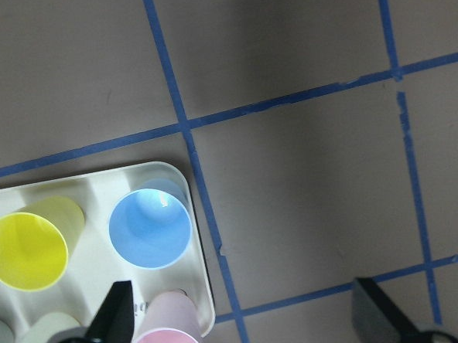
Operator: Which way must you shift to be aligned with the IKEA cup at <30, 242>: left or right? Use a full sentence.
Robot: Compared with the jaws, the IKEA cup at <30, 242> is off to the left.
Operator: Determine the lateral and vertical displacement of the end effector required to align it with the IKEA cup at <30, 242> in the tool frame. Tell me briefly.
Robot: It's 19.4 centimetres to the left and 4.7 centimetres down.
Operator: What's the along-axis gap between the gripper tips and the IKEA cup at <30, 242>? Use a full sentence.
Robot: The axial distance from the jaws to the IKEA cup at <30, 242> is 18.8 centimetres.
